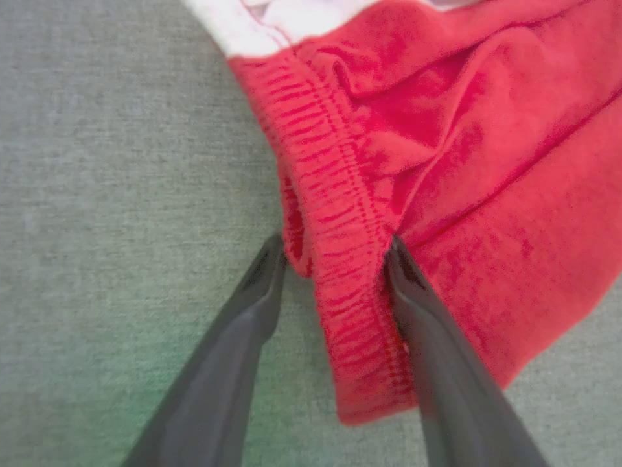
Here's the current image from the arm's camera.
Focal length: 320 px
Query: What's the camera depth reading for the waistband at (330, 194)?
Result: It's roughly 0.092 m from the lens.
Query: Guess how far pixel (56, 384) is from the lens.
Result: Around 0.094 m.
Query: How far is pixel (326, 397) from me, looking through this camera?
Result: 0.101 m, roughly.
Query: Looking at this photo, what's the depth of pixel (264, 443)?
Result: About 0.098 m from the camera.
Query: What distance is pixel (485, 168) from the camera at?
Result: 0.108 m from the camera.
